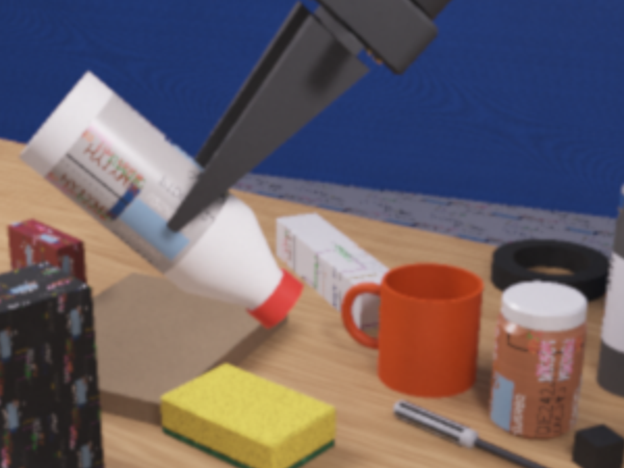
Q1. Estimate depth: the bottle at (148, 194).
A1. 56.1 cm

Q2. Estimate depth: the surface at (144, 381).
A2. 90.6 cm

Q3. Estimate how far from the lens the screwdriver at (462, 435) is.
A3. 85.2 cm

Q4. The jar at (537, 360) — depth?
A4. 84.2 cm

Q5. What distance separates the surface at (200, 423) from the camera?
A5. 83.8 cm

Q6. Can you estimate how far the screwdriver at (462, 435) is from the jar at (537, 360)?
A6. 7.7 cm

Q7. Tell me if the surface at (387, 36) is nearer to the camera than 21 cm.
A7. nope

